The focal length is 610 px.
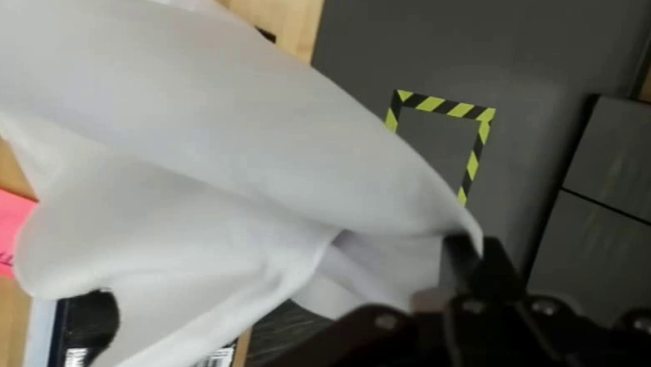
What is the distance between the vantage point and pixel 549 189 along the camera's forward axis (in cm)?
232.8

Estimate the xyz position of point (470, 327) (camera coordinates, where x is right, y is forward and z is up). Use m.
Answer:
(0.028, 0.114, -0.028)

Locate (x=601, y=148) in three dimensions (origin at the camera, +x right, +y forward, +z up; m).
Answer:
(1.016, 2.189, 0.129)

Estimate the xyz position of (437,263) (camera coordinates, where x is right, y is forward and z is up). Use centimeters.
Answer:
(3.3, 17.7, -2.4)

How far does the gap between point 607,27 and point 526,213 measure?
74.3cm

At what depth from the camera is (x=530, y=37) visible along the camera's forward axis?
204.7cm

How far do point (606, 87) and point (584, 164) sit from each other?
31.9cm

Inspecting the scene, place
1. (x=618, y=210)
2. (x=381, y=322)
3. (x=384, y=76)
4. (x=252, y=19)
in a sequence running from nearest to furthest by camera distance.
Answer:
(x=381, y=322)
(x=252, y=19)
(x=384, y=76)
(x=618, y=210)

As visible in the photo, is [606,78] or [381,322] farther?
[606,78]

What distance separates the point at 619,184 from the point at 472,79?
2.177ft

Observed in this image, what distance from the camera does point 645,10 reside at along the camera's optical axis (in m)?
2.278

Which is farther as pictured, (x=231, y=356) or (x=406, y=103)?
(x=406, y=103)

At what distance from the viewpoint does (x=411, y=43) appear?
183.7 cm

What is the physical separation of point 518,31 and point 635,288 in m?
0.957

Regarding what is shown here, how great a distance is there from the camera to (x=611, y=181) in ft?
6.998

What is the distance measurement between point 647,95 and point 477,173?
729 mm

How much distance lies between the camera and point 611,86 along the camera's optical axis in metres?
2.309

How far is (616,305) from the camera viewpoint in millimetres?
2050

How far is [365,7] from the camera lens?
1.729m

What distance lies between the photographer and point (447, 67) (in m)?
1.929

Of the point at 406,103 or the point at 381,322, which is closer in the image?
the point at 381,322

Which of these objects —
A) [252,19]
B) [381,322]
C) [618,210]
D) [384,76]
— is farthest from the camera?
[618,210]

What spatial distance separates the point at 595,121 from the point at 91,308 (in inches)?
82.19
